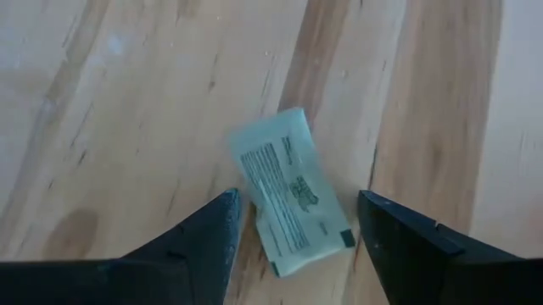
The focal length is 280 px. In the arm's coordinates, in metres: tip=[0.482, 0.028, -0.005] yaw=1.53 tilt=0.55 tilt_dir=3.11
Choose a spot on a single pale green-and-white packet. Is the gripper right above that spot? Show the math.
Single pale green-and-white packet: at (291, 191)
Spot straight below the gripper: (301, 200)
Error right in the image ≈ -0.004 m
Error up in the image ≈ 0.004 m
Image right, in the arm's axes = (cos(yaw), sin(yaw)) = (cos(1.53), sin(1.53)) = (0.041, 0.999)
Image up, in the arm's axes = (-sin(yaw), cos(yaw)) = (-0.999, 0.041)
Move = error right × image right + error up × image up = -0.004 × (0.041, 0.999) + 0.004 × (-0.999, 0.041) = (-0.004, -0.004) m
Target = tip + move = (0.482, 0.028) + (-0.004, -0.004) = (0.478, 0.024) m
Distance to move = √((-0.004)² + (-0.004)²) = 0.006 m
Lined up (within 0.02 m)? 0.006 < 0.02, so yes
